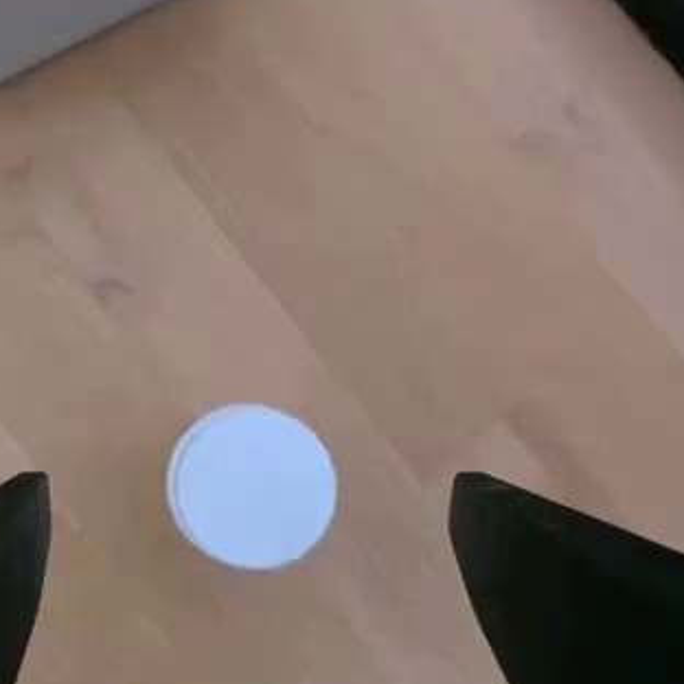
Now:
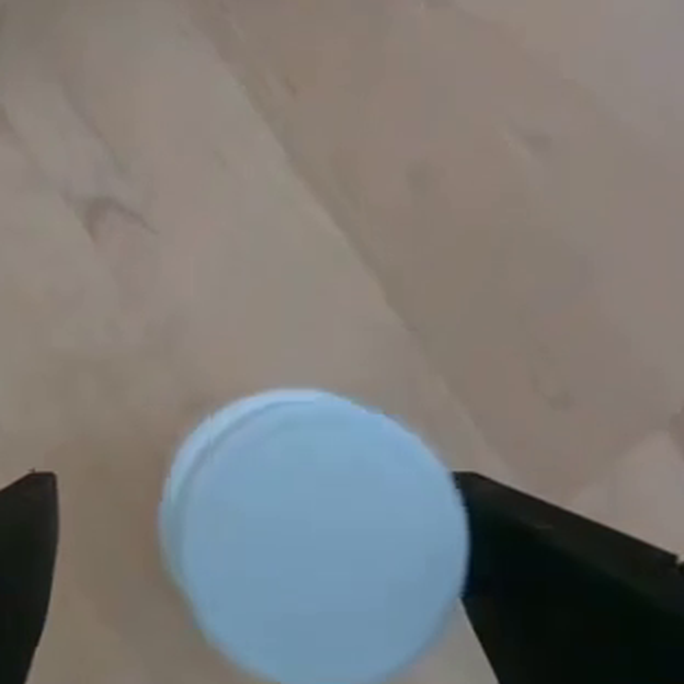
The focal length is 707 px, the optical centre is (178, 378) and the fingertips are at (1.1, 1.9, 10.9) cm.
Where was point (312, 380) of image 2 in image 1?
[260, 398]
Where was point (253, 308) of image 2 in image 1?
[216, 350]
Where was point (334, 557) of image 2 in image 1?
[257, 493]
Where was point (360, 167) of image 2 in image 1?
[285, 251]
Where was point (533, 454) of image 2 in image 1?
[414, 442]
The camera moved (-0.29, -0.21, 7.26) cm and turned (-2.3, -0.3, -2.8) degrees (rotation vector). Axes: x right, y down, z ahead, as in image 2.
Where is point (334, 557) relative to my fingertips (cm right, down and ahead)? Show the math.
In image 1: (257, 493)
Lens distortion: small
Corrected for the turn = (257, 493) rotated by (2.3, 0.3, 2.8) degrees = (255, 468)
Shift in y = 468 - 557 = -89 px
Pixels from centre = 468 - 378 = 90 px
Depth = (focal length * move down - pixels from centre * move ahead) / shift = (707 * (-0.21) - 90 * 7.26) / (-89) = (-148.47 - 653.4) / (-89) = -801.87 / (-89) = 9.0 cm
Right of the camera = (x - centre x) * depth / focal length = (334 - 178) * 9.0 / 707 = 2.0 cm
Down from the camera = (y - centre y) * depth / focal length = (557 - 378) * 9.0 / 707 = 2.3 cm
From the fingertips = (right, down, depth) - fingertips = (2.0, 2.3, 9.0) - (1.1, 1.9, 10.9) = (0.9, 0.4, -1.9) cm
Would the fingertips close on that exact spot? yes
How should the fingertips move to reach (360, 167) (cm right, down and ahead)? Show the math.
In image 1: (285, 251)
Lens distortion: small
Corrected for the turn = (285, 251) rotated by (2.3, 0.3, 2.8) degrees = (296, 227)
Shift in x = 296 - 360 = -64 px
Pixels from centre = 296 - 178 = 118 px
Depth = (focal length * move right - pixels from centre * move ahead) / shift = (707 * (-0.29) - 118 * 7.26) / (-64) = (-205.03 - 856.68) / (-64) = -1061.71 / (-64) = 16.6 cm
Right of the camera = (x - centre x) * depth / focal length = (360 - 178) * 16.6 / 707 = 4.3 cm
Down from the camera = (y - centre y) * depth / focal length = (167 - 378) * 16.6 / 707 = -5.0 cm
From the fingertips = (right, down, depth) - fingertips = (4.3, -5.0, 16.6) - (1.1, 1.9, 10.9) = (3.2, -6.9, 5.7) cm
Would the fingertips close on that exact spot? no
